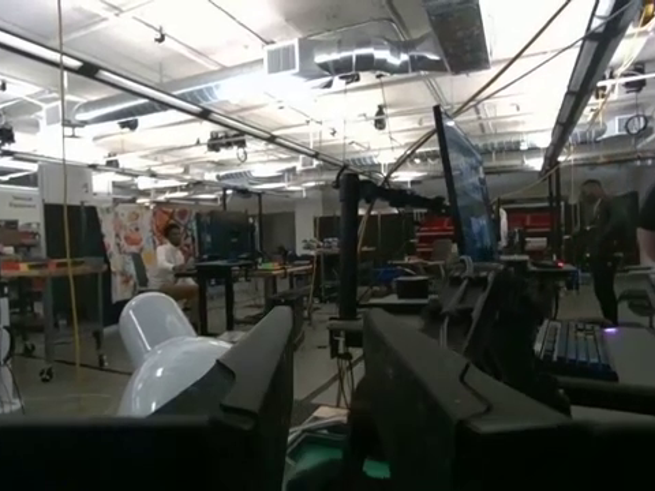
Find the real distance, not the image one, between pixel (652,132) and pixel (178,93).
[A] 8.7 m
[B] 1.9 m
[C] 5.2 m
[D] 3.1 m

C

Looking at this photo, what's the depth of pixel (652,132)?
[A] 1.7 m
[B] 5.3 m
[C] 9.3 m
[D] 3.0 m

B

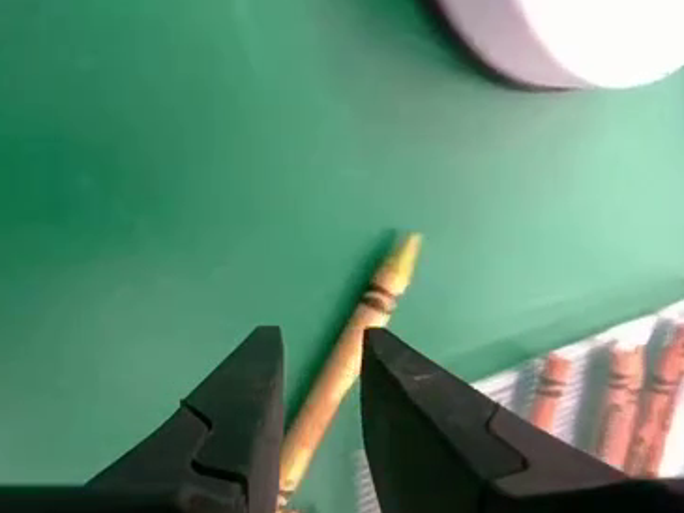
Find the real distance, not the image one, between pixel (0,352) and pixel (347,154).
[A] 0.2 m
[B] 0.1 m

B

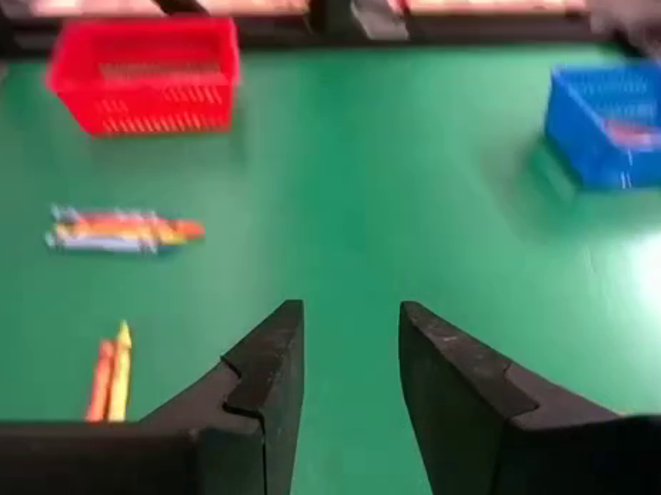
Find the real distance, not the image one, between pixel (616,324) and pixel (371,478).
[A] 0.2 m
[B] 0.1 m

A

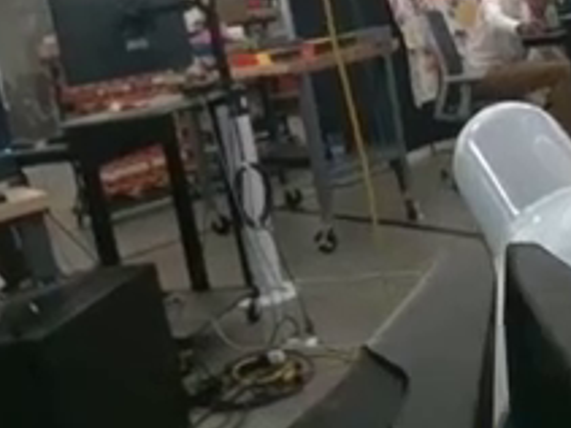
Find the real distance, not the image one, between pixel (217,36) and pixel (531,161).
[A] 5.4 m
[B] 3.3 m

B

